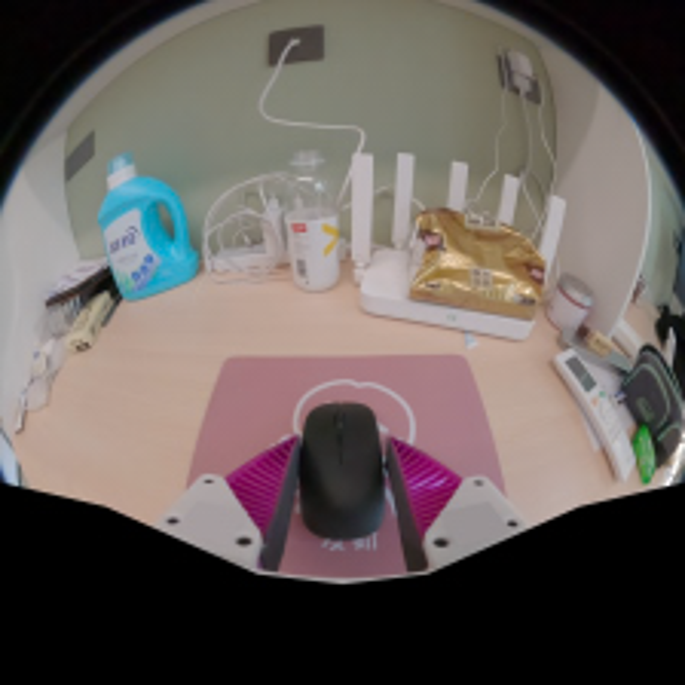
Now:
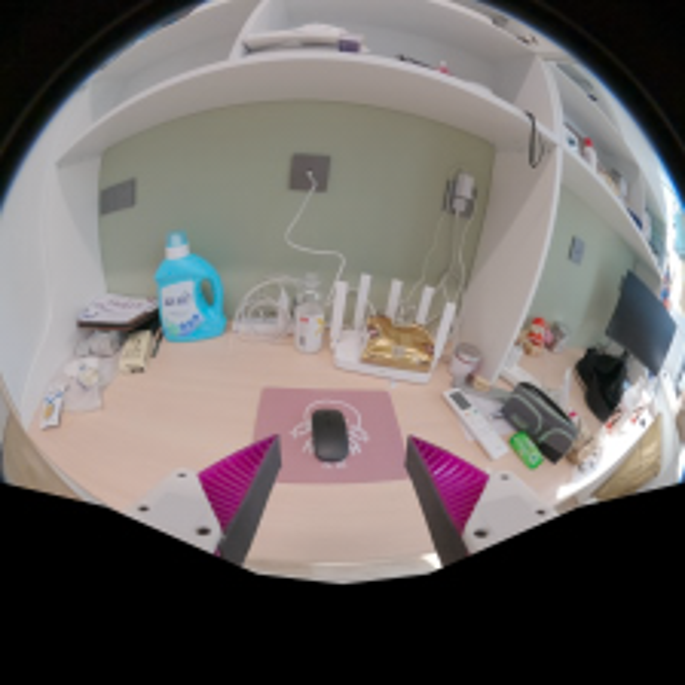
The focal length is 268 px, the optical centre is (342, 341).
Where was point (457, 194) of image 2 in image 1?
[515, 70]
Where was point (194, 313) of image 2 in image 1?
[145, 254]
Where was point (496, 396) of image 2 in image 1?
[614, 364]
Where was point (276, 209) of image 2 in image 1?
[253, 92]
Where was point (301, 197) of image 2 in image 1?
[287, 71]
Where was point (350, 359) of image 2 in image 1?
[391, 296]
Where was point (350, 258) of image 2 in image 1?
[376, 139]
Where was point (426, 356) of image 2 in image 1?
[530, 287]
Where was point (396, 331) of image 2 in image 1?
[473, 240]
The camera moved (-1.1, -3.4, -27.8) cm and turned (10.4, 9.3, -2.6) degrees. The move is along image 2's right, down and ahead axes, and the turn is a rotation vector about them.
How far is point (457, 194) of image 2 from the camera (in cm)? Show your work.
Match in image 1: (515, 70)
Lens distortion: too large to triangulate
Depth by eye ~ 53.9 cm
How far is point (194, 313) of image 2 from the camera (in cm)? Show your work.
Match in image 1: (145, 254)
Lens distortion: too large to triangulate
Depth by eye ~ 57.8 cm
